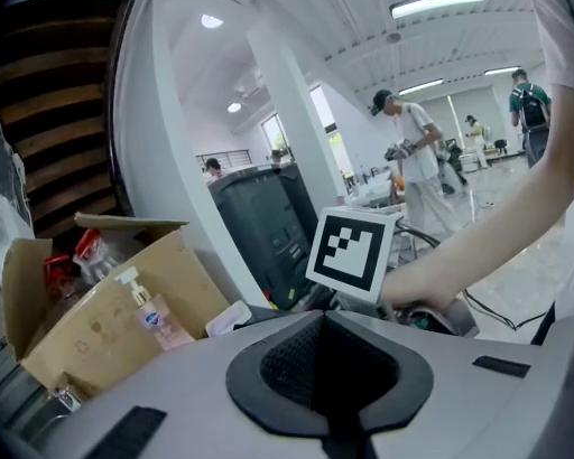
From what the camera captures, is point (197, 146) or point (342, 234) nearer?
point (342, 234)

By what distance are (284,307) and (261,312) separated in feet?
2.219

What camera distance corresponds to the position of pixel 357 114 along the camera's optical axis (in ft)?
12.543

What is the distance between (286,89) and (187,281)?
135.6 cm

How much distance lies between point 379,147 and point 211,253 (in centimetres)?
480.4

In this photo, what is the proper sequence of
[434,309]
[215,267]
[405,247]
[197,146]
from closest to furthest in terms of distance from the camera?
[434,309]
[405,247]
[215,267]
[197,146]

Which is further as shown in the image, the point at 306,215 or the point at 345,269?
the point at 306,215

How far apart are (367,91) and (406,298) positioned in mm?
4890

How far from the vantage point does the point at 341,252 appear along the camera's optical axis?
0.126 m

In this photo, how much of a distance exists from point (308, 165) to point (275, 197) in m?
0.363

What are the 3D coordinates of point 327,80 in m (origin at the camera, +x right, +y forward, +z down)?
(0.686, 2.674, -3.032)

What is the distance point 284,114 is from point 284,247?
39.07 inches

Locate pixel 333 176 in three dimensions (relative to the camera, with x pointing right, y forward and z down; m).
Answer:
(0.330, 1.165, -0.392)

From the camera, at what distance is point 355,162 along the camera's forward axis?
4441 mm

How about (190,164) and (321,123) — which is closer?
(190,164)

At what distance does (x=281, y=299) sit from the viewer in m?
1.047

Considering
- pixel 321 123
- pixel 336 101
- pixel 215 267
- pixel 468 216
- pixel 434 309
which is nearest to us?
pixel 434 309

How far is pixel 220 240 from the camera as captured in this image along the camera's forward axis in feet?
2.428

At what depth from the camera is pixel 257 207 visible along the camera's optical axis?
3.394 ft

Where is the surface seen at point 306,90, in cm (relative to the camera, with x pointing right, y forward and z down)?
(10.9, 110.7, -110.2)

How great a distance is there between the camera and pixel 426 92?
252.5 cm

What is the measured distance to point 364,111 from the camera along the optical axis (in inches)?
142.98

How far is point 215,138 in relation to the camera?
221.63 inches
